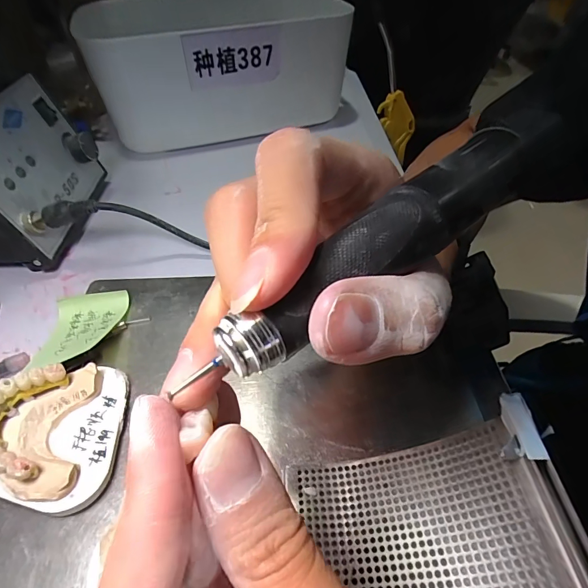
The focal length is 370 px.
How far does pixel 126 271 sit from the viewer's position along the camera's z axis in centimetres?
30.9

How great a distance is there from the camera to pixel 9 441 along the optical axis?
0.190m

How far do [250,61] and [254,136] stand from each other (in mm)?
83

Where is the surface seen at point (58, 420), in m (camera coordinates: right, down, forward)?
(-0.133, 0.071, 0.207)

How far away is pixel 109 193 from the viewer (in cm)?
39.9

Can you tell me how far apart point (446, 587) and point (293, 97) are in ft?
1.514

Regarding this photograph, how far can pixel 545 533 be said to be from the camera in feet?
0.441

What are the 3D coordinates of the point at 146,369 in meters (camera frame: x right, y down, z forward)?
(-0.097, 0.050, 0.243)

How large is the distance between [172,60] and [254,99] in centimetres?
10.1

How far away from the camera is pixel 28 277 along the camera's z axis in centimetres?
30.1

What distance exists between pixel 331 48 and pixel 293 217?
1.385 feet

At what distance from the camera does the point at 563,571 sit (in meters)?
0.127

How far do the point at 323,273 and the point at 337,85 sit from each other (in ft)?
1.482

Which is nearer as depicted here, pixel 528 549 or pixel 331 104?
pixel 528 549

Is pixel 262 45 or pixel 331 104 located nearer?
pixel 262 45

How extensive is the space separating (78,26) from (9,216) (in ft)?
1.024

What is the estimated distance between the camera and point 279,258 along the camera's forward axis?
8.5 cm

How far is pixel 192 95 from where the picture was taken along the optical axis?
0.401m

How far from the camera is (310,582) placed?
0.080 meters

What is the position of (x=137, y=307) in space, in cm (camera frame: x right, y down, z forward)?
(-11.8, 1.0, 28.1)

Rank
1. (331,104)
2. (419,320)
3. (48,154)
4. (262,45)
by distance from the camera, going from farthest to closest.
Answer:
(331,104) > (262,45) > (48,154) > (419,320)

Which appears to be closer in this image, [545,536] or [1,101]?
[545,536]

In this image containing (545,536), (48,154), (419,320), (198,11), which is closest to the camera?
(419,320)
